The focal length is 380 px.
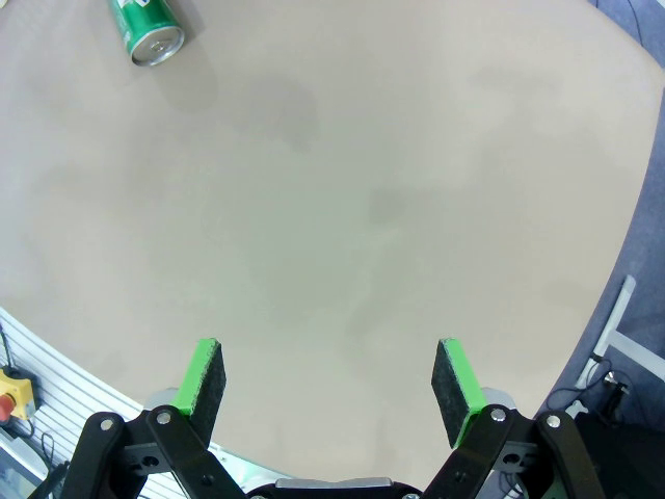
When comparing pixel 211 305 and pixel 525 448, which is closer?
pixel 525 448

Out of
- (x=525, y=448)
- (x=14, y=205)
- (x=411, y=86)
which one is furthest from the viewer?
(x=14, y=205)

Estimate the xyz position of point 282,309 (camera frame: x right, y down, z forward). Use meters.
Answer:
(-0.047, 0.048, 0.338)

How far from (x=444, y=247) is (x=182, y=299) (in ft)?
0.81

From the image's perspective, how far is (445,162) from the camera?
314 mm

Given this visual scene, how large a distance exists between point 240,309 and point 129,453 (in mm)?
259

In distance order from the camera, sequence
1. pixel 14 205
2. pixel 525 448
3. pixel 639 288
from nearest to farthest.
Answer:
pixel 525 448
pixel 14 205
pixel 639 288

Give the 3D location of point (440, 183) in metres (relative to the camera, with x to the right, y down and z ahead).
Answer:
(0.092, -0.063, 0.317)

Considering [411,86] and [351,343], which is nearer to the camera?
[411,86]

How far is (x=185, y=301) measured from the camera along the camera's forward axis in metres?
0.34

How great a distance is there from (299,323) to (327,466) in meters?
0.17

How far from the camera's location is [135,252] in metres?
0.33

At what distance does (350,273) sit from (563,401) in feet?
4.62

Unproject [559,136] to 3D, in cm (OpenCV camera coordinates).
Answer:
(21.6, -11.4, 30.7)

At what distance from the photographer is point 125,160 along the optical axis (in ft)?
1.05

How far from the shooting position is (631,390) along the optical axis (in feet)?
3.91

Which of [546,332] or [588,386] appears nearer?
[546,332]

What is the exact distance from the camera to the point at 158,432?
0.269 ft

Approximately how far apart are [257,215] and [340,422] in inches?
8.61

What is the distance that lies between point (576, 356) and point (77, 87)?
1.61 m

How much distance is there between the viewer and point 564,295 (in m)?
0.33

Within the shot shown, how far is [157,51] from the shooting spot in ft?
0.94

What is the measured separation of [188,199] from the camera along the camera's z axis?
324 mm
